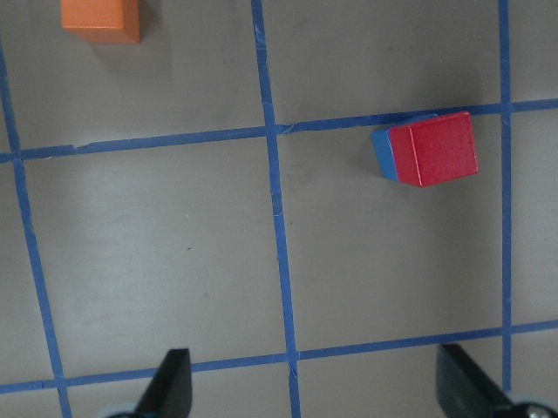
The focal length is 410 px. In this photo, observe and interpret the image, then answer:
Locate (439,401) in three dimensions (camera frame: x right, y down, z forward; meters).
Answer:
(0.056, 0.068, 0.144)

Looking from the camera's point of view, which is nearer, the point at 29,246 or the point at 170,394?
the point at 170,394

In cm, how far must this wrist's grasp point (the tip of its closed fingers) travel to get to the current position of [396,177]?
24.2

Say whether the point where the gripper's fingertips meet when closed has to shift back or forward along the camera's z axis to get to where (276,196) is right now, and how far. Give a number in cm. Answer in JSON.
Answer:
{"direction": "forward", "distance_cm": 24.6}

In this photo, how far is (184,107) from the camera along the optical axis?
0.39 metres

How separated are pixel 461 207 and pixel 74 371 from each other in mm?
439

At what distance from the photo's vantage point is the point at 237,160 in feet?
1.31

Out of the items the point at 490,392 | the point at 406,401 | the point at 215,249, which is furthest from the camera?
the point at 406,401

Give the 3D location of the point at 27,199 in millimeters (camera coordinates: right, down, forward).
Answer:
(-246, -9, 393)

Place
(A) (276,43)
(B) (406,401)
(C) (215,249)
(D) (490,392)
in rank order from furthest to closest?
(B) (406,401), (C) (215,249), (A) (276,43), (D) (490,392)

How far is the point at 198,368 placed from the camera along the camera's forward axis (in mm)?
431

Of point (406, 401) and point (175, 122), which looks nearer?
point (175, 122)

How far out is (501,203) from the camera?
42.1 centimetres

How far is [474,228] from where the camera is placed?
42.4 cm

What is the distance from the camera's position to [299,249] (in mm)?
416

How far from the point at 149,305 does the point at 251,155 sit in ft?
0.61

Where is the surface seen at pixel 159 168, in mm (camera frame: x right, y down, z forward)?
(-118, -40, 395)

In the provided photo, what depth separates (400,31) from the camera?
1.270ft

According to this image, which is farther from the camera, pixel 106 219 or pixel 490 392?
pixel 106 219

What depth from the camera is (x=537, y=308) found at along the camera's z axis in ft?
1.45

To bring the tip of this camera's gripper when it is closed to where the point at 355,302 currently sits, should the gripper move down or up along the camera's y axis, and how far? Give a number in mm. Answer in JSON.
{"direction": "down", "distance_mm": 42}

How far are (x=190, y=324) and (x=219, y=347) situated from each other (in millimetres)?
39

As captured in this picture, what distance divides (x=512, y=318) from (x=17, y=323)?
523 millimetres

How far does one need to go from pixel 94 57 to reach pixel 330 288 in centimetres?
32.2

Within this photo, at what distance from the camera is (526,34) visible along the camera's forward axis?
394 mm

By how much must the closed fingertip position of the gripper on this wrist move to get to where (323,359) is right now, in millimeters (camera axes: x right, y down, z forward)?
(34, 105, 278)

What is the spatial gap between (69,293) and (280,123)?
27.3 cm
